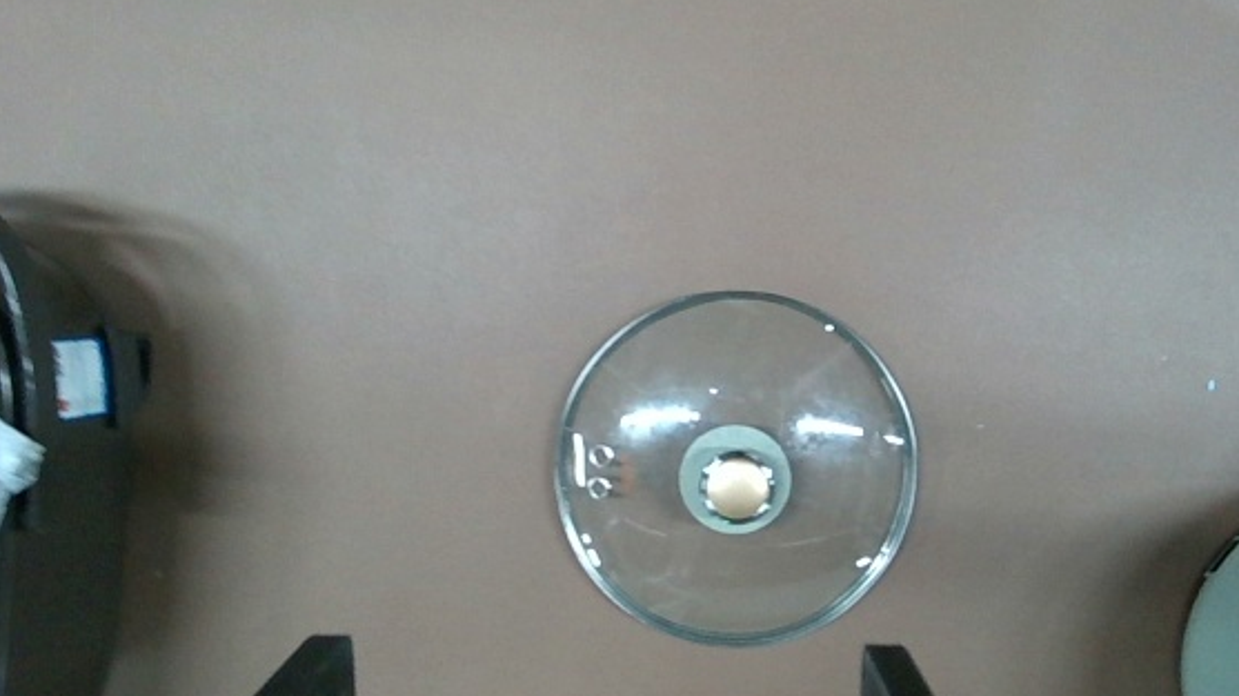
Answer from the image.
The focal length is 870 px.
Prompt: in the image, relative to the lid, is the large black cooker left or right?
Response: left

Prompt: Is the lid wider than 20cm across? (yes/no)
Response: yes

